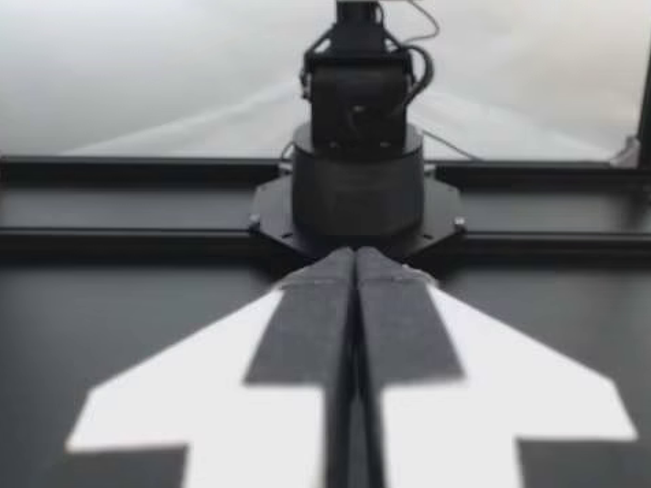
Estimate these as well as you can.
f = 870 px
(1) Find any frame rails and give the pixel.
Solution: (104, 166)
